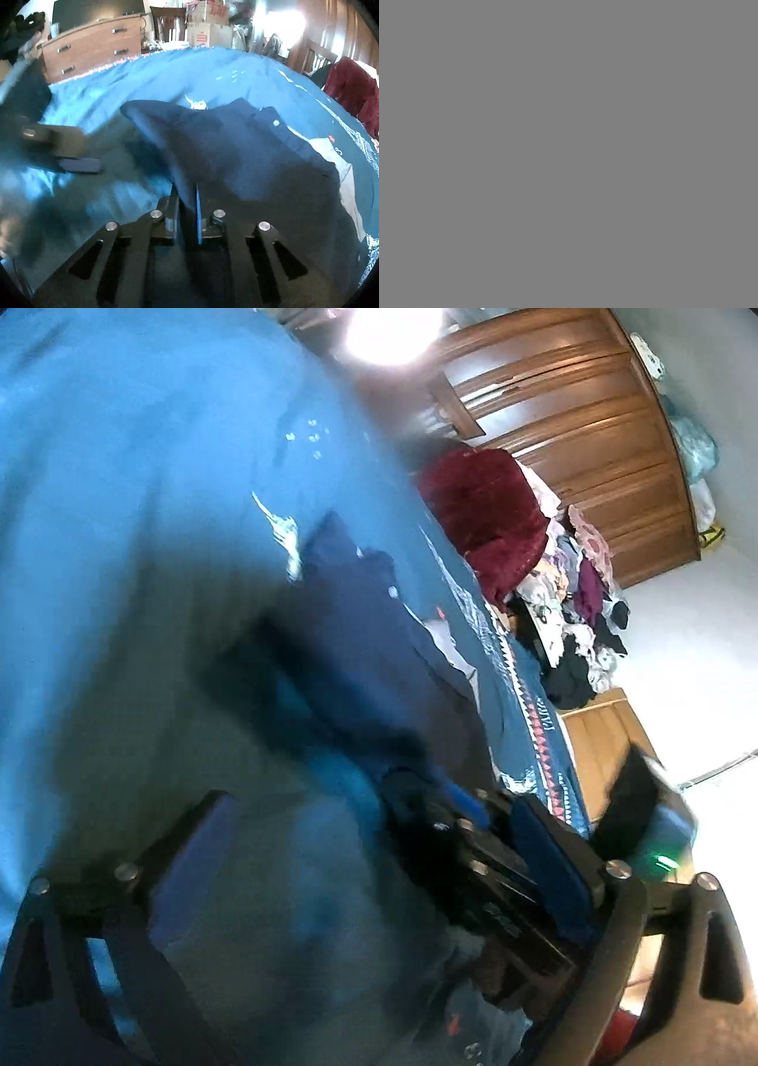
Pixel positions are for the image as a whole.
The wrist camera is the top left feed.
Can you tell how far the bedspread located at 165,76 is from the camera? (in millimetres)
Maybe 367 millimetres.
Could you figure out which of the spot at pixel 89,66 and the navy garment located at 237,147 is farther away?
I'd go with the spot at pixel 89,66.
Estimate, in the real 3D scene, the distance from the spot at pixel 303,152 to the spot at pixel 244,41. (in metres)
Straight line: 2.045 metres.
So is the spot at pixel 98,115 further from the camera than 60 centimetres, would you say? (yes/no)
No.
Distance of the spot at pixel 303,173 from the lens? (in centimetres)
I'd estimate 17.8 centimetres.
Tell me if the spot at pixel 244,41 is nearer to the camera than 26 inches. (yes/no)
No.
